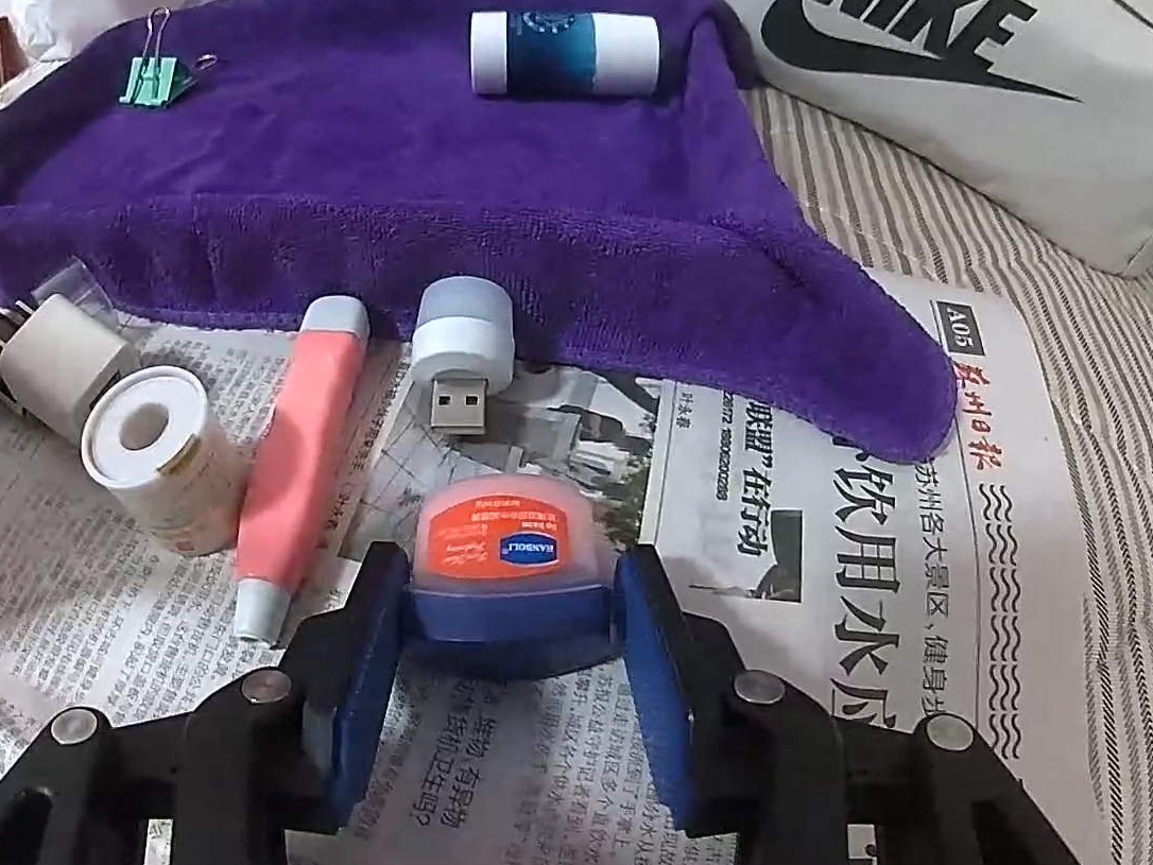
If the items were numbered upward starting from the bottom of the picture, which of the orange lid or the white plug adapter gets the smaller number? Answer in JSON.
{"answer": "the orange lid"}
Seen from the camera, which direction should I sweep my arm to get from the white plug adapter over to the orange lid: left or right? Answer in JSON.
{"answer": "right"}
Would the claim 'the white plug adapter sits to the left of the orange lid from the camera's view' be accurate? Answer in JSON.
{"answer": "yes"}
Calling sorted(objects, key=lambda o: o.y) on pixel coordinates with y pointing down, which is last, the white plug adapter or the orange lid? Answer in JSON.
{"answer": "the orange lid"}
